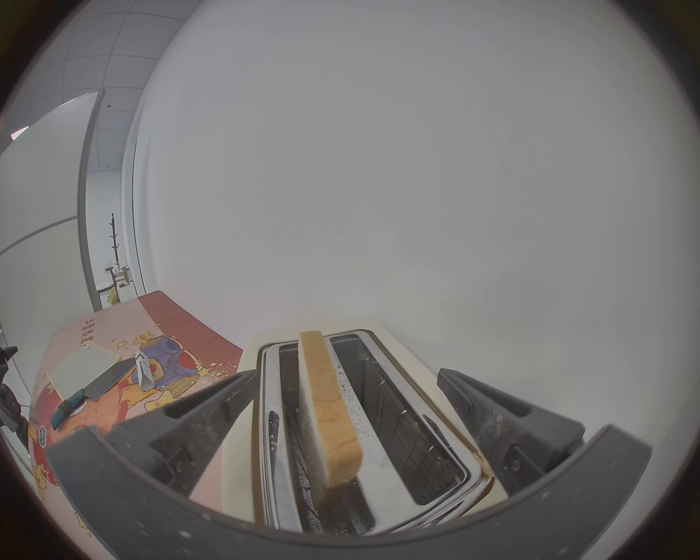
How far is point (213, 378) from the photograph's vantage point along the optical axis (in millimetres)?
275

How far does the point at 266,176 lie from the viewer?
0.22 m

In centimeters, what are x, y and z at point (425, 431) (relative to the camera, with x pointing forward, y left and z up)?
(7.6, -3.8, -7.7)

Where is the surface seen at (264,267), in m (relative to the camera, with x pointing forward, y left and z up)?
(0.262, 0.124, 0.018)

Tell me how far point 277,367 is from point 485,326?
0.18 m

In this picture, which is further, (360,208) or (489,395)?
(360,208)

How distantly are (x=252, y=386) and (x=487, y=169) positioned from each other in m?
0.22

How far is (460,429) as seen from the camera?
7.2 cm

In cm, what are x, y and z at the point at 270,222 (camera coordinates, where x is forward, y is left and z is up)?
(23.6, 10.5, 7.6)

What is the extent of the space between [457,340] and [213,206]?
433 mm

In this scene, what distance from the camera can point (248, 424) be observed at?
7.7 cm

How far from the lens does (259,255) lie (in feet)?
0.85

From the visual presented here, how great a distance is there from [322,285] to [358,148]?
0.502ft

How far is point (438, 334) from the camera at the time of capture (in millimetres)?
172

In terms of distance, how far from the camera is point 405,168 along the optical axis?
0.15 m

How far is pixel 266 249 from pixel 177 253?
17.52 inches

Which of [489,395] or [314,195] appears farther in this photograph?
[314,195]

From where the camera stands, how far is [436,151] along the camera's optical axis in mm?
134

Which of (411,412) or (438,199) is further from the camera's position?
(438,199)

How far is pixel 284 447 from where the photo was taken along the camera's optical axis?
67mm

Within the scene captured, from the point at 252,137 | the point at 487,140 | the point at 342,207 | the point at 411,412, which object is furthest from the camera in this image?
the point at 252,137

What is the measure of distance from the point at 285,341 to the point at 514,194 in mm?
227

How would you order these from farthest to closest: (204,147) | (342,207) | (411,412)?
1. (204,147)
2. (342,207)
3. (411,412)
